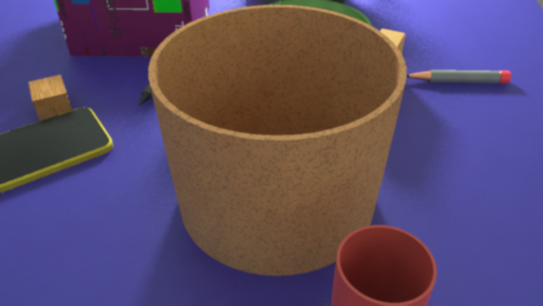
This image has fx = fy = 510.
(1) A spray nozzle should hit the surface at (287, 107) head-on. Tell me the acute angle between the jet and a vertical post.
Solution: 87°
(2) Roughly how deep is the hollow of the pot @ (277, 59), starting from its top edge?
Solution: 12 cm
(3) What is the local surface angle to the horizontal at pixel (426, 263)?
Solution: 90°
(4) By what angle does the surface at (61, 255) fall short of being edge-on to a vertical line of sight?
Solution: 90°
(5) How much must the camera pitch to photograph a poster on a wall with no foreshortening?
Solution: 41°
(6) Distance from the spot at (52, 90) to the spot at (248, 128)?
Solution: 20 cm
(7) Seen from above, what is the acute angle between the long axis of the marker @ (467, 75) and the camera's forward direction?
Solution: 88°
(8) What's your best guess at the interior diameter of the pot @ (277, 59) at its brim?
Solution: 16 cm
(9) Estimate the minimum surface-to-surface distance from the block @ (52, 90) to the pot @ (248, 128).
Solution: 15 cm
